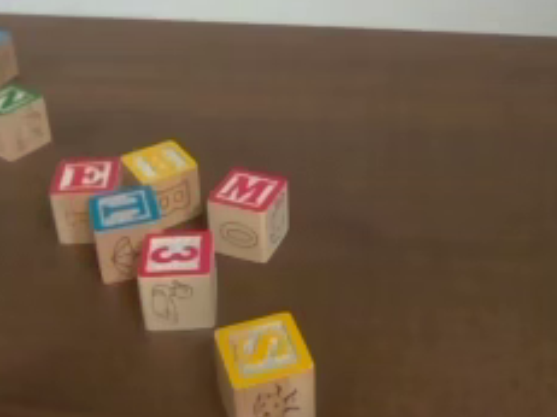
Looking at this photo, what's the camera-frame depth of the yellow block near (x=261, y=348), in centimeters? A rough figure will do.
29

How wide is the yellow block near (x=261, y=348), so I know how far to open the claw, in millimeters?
30

